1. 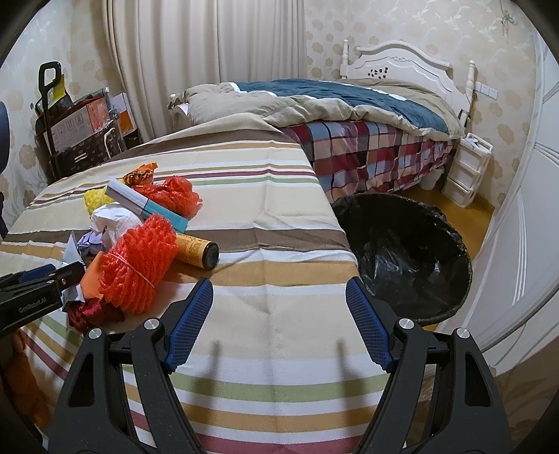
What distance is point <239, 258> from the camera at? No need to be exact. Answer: The depth is 0.18m.
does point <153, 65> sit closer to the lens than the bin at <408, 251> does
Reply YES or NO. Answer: NO
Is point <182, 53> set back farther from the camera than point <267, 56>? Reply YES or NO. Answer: NO
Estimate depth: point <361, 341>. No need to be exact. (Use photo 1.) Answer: I'd estimate 0.13m.
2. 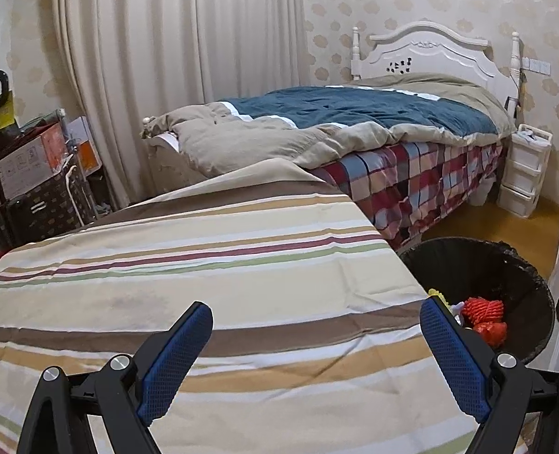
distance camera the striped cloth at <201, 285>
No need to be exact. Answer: About 0.30m from the camera.
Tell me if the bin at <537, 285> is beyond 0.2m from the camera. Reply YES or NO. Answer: YES
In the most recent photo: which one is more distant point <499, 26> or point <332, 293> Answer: My answer is point <499, 26>.
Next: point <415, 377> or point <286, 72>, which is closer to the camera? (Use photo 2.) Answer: Point <415, 377>, I think.
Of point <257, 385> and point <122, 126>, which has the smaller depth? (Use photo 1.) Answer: Going with point <257, 385>.
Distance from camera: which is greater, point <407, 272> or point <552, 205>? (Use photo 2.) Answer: It would be point <552, 205>.
